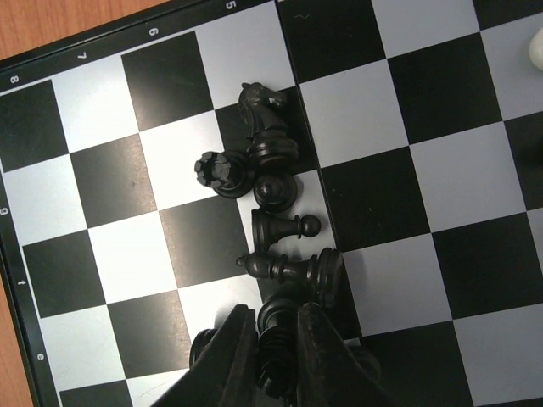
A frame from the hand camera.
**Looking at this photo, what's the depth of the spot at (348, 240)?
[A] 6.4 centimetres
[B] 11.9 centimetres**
B

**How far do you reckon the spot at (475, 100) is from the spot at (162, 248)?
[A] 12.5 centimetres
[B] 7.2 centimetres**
A

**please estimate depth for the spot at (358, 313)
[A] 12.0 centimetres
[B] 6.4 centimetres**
A

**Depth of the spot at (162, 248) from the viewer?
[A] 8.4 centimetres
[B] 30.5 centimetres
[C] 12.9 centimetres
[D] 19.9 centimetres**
C

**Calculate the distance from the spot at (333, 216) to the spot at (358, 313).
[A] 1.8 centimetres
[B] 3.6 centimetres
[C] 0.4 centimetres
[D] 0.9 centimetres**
B

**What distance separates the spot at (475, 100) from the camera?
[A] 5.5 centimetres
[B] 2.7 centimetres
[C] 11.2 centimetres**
C

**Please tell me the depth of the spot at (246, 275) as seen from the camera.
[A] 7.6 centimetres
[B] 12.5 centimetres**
B

